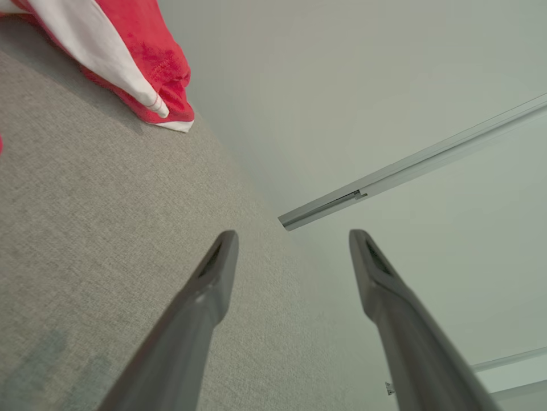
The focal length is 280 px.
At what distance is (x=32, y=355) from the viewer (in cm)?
13.4

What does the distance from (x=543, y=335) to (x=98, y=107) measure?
62.22 inches

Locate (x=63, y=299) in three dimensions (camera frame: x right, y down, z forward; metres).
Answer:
(-0.113, 0.051, 0.154)

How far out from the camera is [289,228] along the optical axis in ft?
2.81

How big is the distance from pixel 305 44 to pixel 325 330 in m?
0.57

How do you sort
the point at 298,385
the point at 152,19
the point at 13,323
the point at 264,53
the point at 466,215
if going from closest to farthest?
1. the point at 13,323
2. the point at 152,19
3. the point at 298,385
4. the point at 264,53
5. the point at 466,215

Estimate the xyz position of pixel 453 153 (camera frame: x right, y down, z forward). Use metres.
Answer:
(0.466, -0.135, 0.680)

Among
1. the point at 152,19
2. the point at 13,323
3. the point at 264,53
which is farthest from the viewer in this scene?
the point at 264,53

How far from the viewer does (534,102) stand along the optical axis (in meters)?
0.59

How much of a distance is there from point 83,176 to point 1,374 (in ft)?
0.39

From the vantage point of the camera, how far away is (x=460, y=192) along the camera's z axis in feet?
2.40

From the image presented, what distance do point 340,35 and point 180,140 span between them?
0.46m

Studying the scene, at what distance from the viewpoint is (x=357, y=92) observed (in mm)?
634

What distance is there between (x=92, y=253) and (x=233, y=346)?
0.462 feet

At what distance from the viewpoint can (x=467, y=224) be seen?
0.78 metres

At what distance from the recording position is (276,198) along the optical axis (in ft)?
2.62

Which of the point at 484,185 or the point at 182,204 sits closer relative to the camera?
the point at 182,204

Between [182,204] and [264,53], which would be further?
[264,53]

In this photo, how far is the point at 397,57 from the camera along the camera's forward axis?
0.59 m

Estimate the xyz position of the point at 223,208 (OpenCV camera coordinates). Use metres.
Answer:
(-0.057, 0.003, 0.329)

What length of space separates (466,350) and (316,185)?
0.98 m

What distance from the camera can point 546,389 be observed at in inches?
35.77

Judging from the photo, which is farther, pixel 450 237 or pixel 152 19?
pixel 450 237
